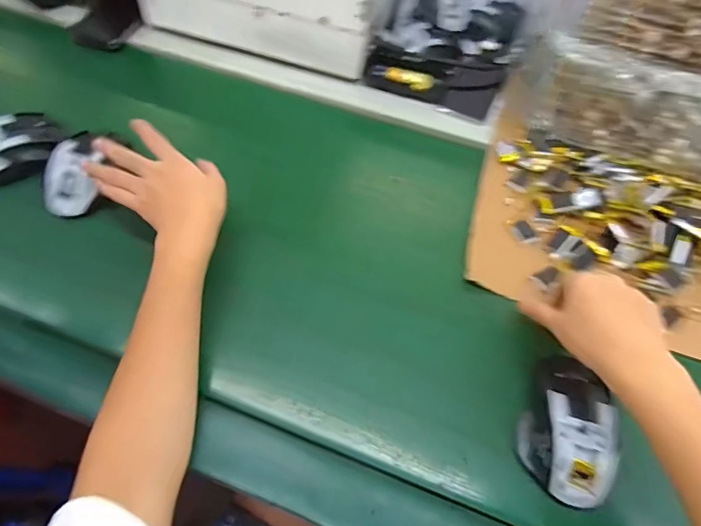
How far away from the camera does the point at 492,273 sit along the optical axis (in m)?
0.496

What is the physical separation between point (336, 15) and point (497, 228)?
1.079 feet

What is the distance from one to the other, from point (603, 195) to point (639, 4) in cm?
18.6

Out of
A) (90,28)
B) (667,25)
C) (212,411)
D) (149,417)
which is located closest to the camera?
(149,417)

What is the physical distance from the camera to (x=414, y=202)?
0.554m

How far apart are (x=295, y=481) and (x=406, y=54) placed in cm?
55.0

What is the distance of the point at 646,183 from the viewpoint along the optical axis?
54.4 cm

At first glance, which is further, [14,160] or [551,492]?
[14,160]

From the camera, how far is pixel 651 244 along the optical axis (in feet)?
1.703

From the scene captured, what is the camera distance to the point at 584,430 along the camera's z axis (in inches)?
15.32

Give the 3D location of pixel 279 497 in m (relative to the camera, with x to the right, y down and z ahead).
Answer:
(-0.058, 0.186, 0.369)

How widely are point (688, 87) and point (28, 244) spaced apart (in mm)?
1006

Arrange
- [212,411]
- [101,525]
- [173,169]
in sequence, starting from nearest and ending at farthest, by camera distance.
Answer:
1. [101,525]
2. [212,411]
3. [173,169]

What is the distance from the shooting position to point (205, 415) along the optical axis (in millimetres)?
378

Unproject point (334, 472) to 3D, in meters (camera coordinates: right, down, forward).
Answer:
(-0.014, 0.168, 0.376)

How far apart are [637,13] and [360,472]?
0.503m

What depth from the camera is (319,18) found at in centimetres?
59.6

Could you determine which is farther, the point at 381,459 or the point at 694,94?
the point at 694,94

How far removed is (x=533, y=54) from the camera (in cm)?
66.9

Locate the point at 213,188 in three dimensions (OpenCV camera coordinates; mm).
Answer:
(-130, -70, 431)

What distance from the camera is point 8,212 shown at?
2.452 feet

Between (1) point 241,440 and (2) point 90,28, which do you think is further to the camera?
(2) point 90,28

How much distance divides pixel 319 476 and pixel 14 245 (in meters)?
0.758
